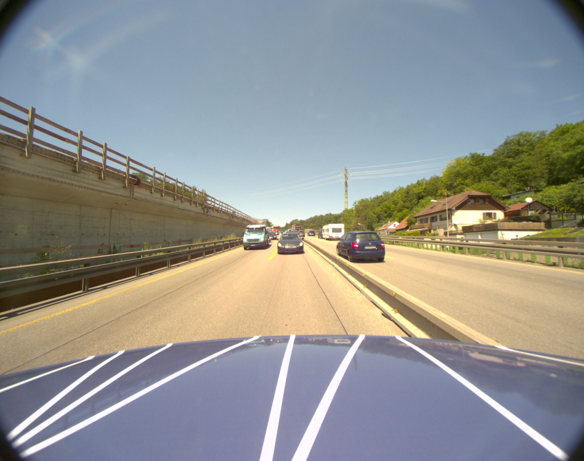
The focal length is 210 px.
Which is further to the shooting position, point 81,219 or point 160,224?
point 160,224

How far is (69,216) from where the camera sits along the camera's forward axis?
9.15 meters

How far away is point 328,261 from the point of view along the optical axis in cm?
1023

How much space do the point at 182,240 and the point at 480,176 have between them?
101720 mm

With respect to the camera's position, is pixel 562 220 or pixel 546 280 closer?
pixel 546 280

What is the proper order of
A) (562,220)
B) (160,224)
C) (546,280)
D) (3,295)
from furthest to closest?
(562,220) → (160,224) → (546,280) → (3,295)

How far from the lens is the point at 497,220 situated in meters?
30.6

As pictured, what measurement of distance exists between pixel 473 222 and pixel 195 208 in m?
46.1

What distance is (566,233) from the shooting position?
24.6 meters

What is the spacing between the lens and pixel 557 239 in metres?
20.7

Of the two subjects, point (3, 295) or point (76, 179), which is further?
point (76, 179)

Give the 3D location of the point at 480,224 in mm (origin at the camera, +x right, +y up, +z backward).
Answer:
(28024, 1183, -30612)

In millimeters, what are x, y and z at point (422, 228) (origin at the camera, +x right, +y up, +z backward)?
(28794, 952, -45780)

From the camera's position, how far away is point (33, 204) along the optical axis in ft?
25.7

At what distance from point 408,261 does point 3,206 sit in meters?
16.4

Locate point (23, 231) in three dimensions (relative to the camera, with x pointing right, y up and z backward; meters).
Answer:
(-9.92, 0.07, -7.55)

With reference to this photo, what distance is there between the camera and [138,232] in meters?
13.3

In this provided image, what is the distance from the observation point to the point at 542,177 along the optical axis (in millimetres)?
56710

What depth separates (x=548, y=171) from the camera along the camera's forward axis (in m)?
56.3

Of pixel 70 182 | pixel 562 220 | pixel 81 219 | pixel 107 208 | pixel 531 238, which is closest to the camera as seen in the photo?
pixel 70 182

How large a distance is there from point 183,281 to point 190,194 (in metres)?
12.9

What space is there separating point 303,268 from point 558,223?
38030 millimetres

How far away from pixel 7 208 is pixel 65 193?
154 centimetres
